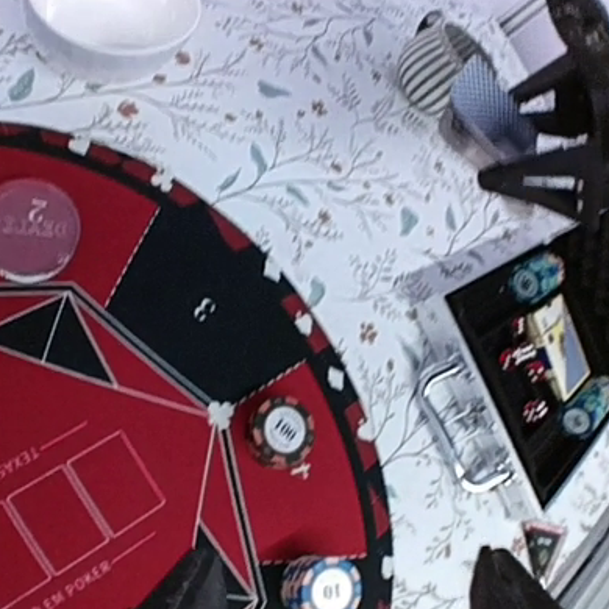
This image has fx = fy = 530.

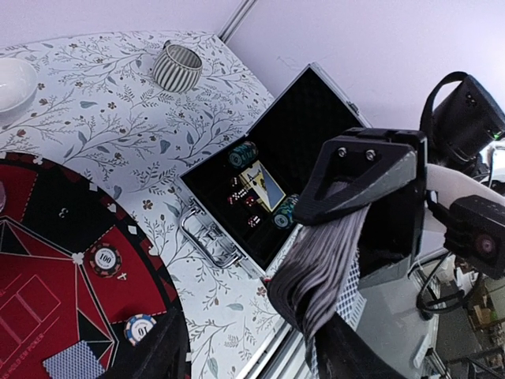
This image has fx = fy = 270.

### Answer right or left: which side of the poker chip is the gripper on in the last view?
Right.

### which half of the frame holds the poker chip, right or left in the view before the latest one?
Left.

